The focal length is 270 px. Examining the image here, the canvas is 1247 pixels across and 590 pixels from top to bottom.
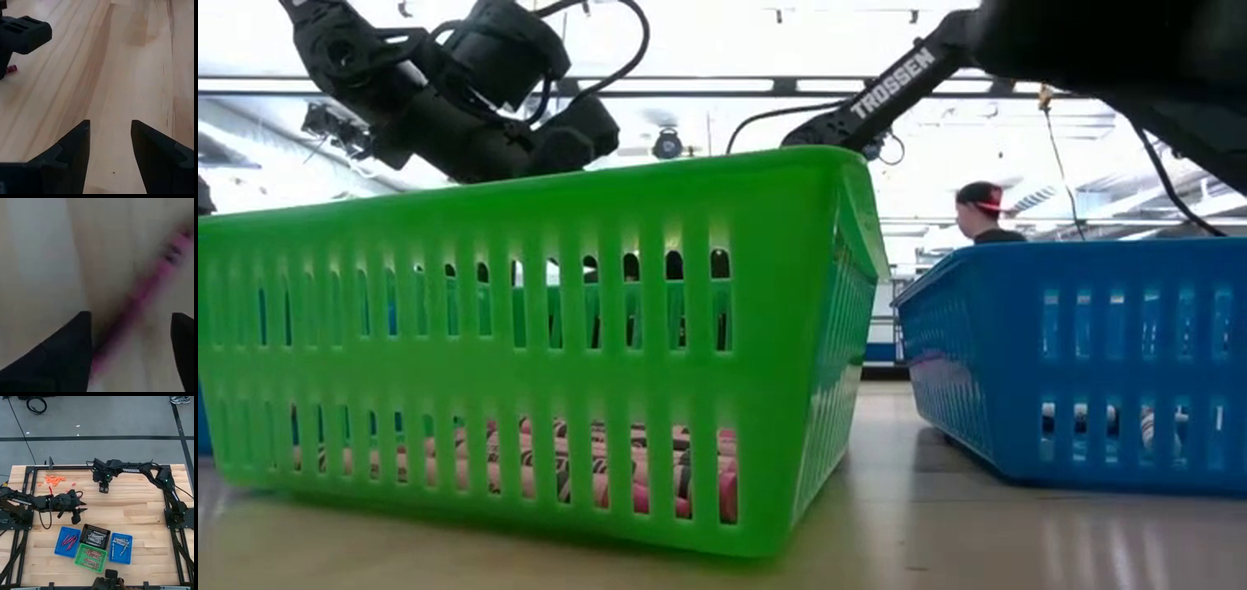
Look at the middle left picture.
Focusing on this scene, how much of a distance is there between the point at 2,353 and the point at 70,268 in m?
0.045

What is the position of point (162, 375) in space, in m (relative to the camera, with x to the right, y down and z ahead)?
(0.029, 0.035, 0.119)

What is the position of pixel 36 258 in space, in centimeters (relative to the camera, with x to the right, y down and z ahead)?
(-2.4, -1.5, 10.9)

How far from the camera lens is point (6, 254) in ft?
0.355

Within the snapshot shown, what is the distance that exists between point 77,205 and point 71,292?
0.035m

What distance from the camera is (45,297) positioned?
0.366ft

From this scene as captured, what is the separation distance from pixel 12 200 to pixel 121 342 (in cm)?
7.3

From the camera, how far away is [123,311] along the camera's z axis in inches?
4.48

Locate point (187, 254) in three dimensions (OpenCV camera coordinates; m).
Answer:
(0.038, -0.017, 0.111)

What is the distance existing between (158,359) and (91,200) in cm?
7.3

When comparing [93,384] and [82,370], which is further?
[93,384]

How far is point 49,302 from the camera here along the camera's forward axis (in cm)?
11.2

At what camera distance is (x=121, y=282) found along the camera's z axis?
112 millimetres

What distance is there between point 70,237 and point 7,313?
0.040 meters

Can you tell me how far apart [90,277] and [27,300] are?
0.027m

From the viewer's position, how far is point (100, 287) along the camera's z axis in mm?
112

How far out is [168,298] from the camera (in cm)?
11.4

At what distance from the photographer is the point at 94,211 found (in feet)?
0.350

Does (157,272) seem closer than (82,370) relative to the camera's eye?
No

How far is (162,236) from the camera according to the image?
0.359ft

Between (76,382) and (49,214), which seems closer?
(76,382)
